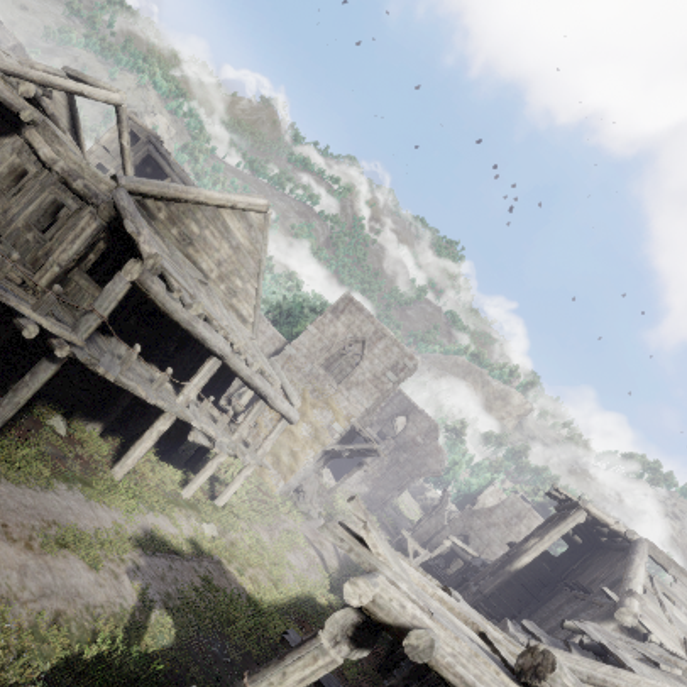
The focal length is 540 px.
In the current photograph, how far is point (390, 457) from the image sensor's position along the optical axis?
53.7m

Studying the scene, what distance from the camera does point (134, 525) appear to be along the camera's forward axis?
1294 centimetres

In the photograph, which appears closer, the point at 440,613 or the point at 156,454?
the point at 440,613

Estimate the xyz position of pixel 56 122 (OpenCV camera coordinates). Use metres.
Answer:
(-8.77, -6.65, 16.44)

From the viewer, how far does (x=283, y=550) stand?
22651mm

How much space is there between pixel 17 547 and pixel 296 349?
24.6 metres

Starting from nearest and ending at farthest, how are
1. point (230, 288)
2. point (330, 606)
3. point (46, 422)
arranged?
1. point (46, 422)
2. point (230, 288)
3. point (330, 606)

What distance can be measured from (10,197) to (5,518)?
9.14 meters

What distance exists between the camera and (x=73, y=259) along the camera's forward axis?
41.1ft

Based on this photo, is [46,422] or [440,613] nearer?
[440,613]

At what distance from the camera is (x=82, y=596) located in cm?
873

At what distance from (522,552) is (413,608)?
20289 mm

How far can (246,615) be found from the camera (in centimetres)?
1464

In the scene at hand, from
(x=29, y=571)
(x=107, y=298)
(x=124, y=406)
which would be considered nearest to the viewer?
(x=29, y=571)

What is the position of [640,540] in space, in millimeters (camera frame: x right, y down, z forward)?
(10928, 7493, 21160)

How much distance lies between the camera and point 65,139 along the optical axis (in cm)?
1591

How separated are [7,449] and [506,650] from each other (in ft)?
35.0

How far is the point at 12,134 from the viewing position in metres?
15.1

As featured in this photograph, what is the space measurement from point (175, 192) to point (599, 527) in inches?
841

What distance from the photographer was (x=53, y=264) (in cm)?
1225

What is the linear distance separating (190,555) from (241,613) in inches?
87.1

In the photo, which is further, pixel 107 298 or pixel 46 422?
pixel 46 422

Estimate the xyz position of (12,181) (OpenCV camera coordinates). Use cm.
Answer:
(-921, -446, 1462)
